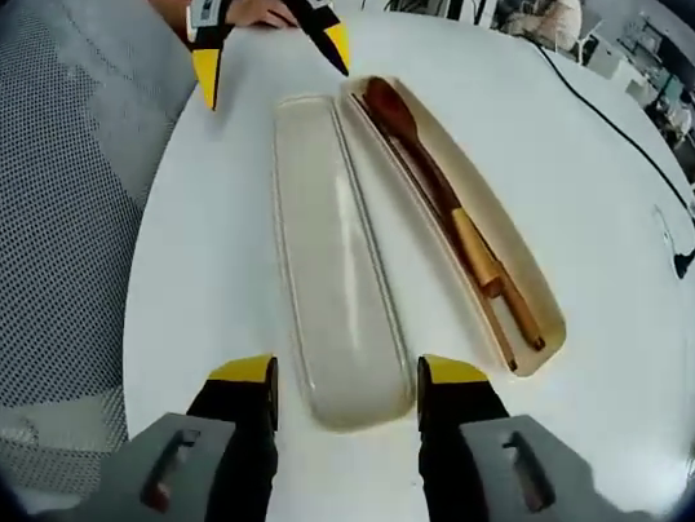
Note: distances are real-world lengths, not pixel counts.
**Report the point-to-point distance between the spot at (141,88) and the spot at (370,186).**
My estimate is 9.6 inches.

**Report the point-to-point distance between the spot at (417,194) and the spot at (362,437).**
My estimate is 5.7 inches.

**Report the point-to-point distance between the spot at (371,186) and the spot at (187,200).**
My estimate is 5.0 inches.

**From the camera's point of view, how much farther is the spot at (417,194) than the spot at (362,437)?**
Around 1.9 inches deeper.

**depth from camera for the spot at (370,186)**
I'd say 6.7 inches.

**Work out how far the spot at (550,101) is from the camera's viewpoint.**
I'd estimate 9.6 inches.

